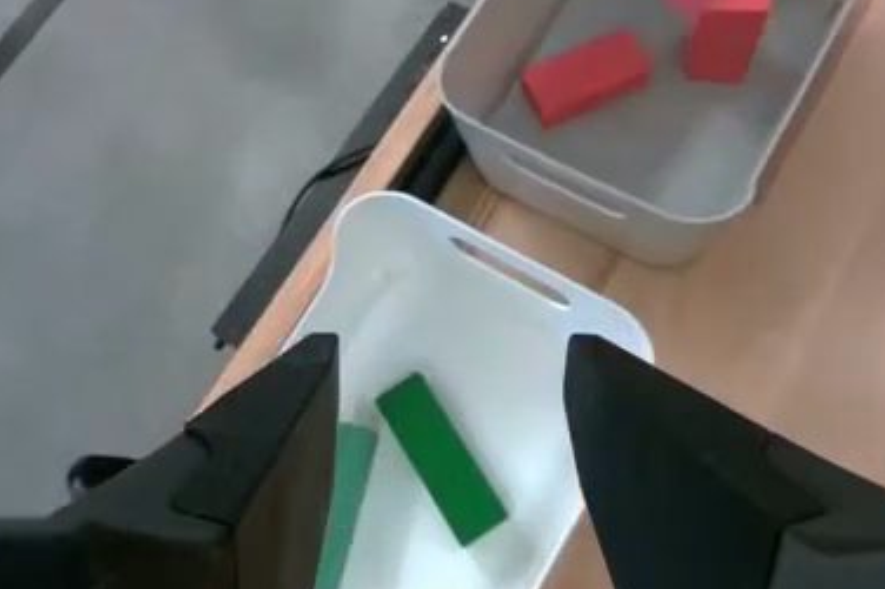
Q1. Determine the physical width of the red block at (596, 69). Report lengths in centimeters. Reply in plain English.
A1. Measured across, the red block at (596, 69) comes to 3 cm.

Q2. longest dimension the red block at (596, 69)
Report lengths in centimeters. Reply in plain English.
A2. In the real world, the longest dimension of the red block at (596, 69) is about 6 cm.

Q3. Measure how far the green bar at (356, 437) and the red block at (596, 69) are from each other. Report lengths in centimeters. Reply in plain English.
A3. distance from the green bar at (356, 437) to the red block at (596, 69) is roughly 22 cm

Q4. Judging from the image, how far is the white tray at (429, 314) from the green block at (471, 507)? Report lengths in centimeters. Reply in plain English.
A4. The vector from the white tray at (429, 314) to the green block at (471, 507) has a length of 9 cm.

